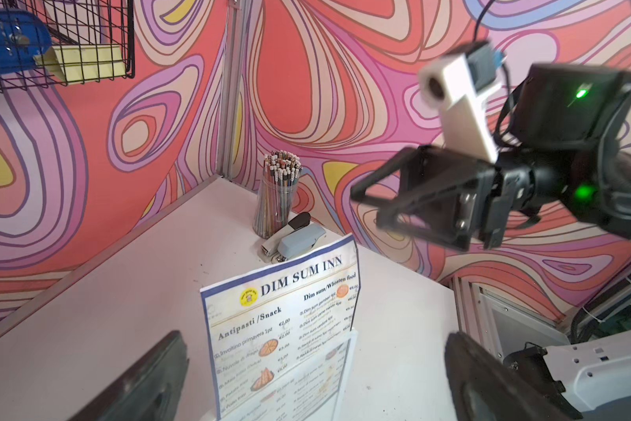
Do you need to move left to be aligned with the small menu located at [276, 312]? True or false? True
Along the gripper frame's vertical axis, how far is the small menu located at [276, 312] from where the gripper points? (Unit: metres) It's 0.086 metres down in the gripper's frame.
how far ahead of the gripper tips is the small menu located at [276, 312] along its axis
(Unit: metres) 0.088 metres from the fingertips.
